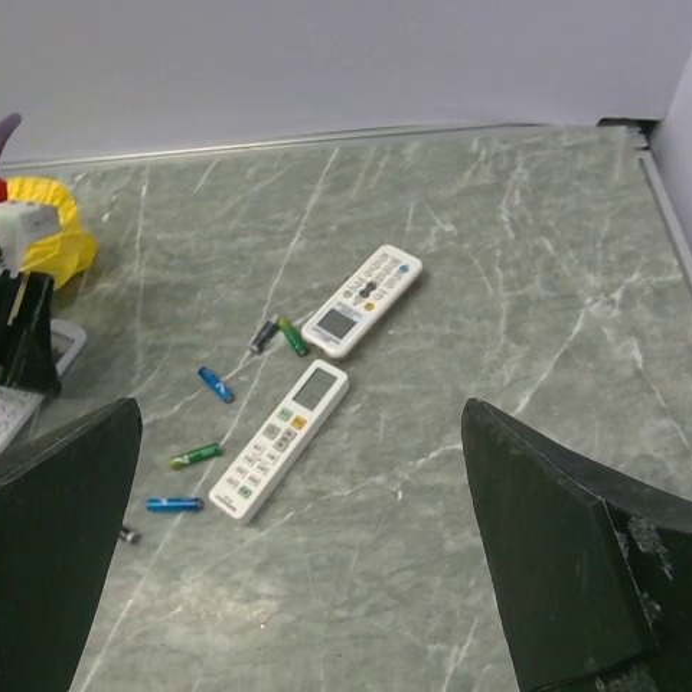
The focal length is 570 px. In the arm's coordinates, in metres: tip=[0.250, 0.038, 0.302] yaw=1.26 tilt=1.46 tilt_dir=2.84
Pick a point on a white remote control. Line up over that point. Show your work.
White remote control: at (264, 462)
Spot straight below the gripper: (382, 601)
Gap right in the image ≈ -0.086 m
Gap up in the image ≈ 0.103 m
Image right, in the arm's axes = (cos(yaw), sin(yaw)) = (cos(1.26), sin(1.26)) = (0.306, 0.952)
Image up, in the arm's axes = (-sin(yaw), cos(yaw)) = (-0.952, 0.306)
Move = gap right × image right + gap up × image up = -0.086 × (0.306, 0.952) + 0.103 × (-0.952, 0.306) = (-0.124, -0.050) m
New position = tip + move = (0.250, 0.038) + (-0.124, -0.050) = (0.126, -0.012) m
Length of the move = √((-0.124)² + (-0.050)²) = 0.134 m
Lined up to begin with (within 0.02 m)? 0.134 ≥ 0.02, so no
